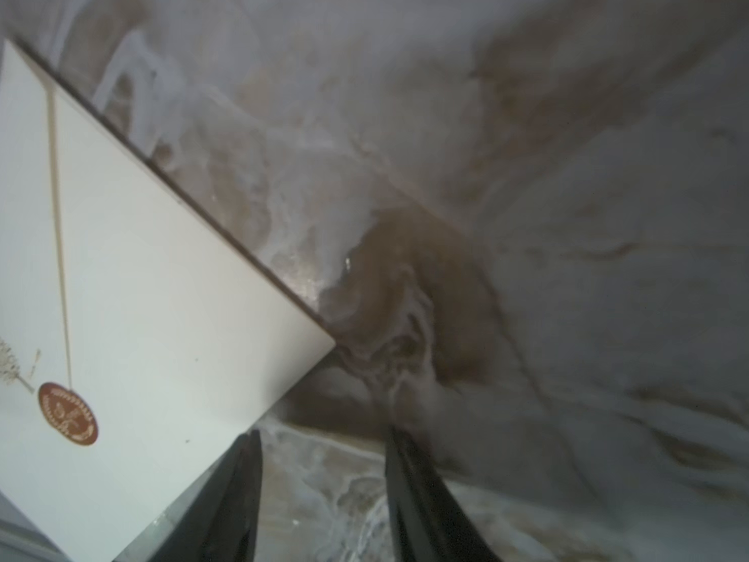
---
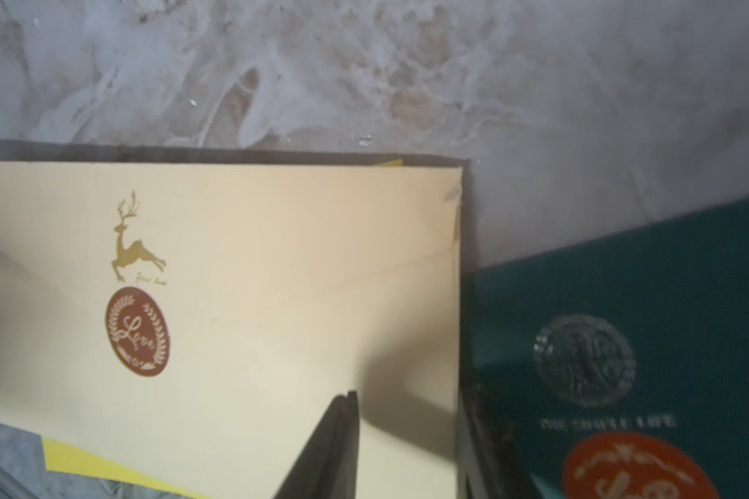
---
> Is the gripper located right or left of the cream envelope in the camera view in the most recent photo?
right
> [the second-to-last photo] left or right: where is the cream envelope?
left
